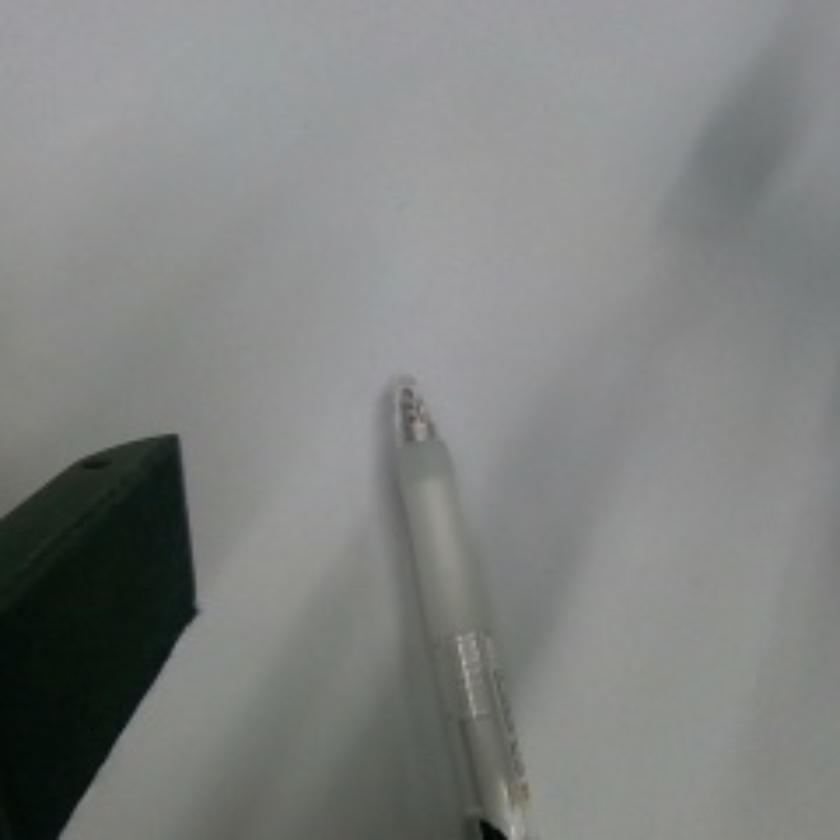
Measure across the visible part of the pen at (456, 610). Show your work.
Physical size ≈ 1.2 cm
Edge pixels: (425, 617), (486, 604)
Apparent size = sqrt((486 - 425)^2 + (617 - 604)^2) = 62 px
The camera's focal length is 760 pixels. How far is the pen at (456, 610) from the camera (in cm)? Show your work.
Distance from the camera = focal length * physical size / apparent size = 760 * 1.2 / 62 = 14.7 cm
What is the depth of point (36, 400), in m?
0.152
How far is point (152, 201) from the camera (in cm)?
17.5
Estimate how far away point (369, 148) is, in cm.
19.4
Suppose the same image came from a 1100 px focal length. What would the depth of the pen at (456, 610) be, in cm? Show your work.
Distance from the camera = focal length * physical size / apparent size = 1100 * 1.2 / 62 = 21.3 cm
